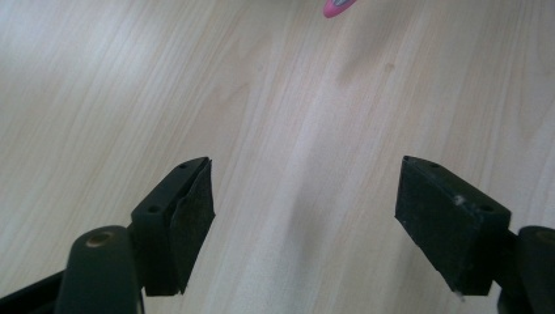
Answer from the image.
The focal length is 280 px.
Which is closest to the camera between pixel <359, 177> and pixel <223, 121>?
pixel <359, 177>

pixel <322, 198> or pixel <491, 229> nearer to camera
pixel <491, 229>

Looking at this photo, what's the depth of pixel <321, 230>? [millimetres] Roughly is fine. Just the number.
166

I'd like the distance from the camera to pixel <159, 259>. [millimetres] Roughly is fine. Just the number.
69

